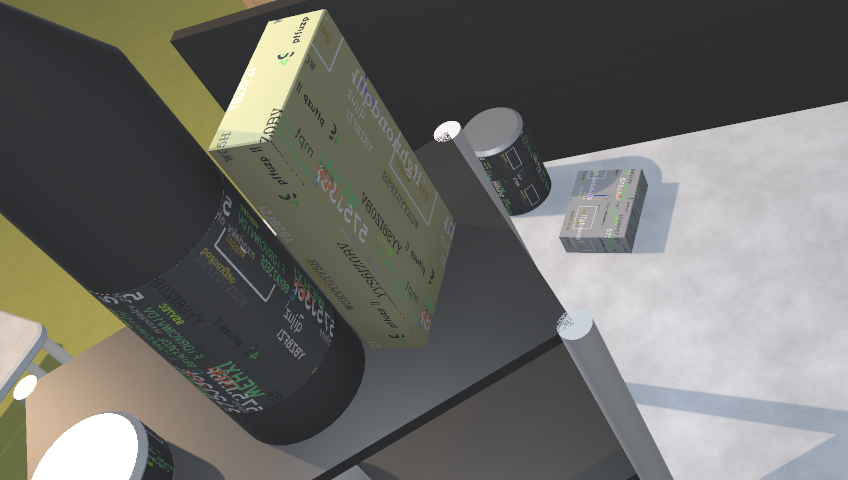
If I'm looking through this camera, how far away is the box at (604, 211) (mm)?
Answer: 1004 millimeters
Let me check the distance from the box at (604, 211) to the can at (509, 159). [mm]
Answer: 116 millimeters
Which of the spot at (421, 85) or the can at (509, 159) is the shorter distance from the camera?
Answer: the can at (509, 159)
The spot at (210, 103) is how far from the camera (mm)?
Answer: 3349 millimeters
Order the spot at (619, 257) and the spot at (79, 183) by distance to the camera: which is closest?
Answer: the spot at (79, 183)
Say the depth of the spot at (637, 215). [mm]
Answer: 1008 millimeters
